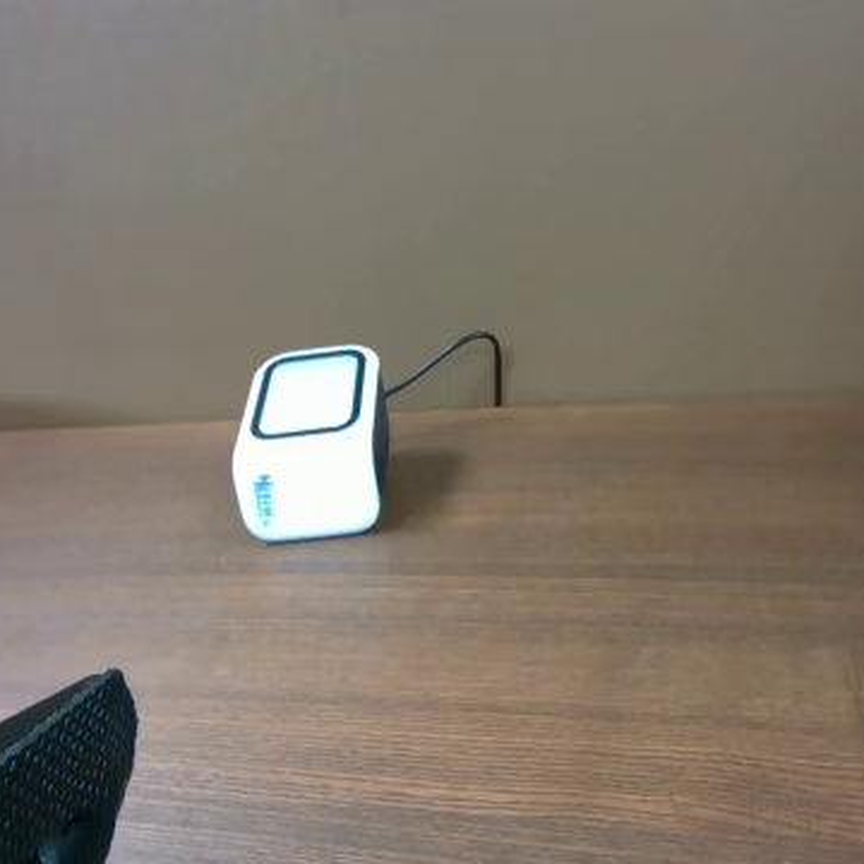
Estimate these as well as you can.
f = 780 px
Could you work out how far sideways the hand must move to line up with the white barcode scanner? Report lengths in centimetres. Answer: Left: 12.4 cm.
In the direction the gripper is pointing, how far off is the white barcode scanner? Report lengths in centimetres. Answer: 35.8 cm.
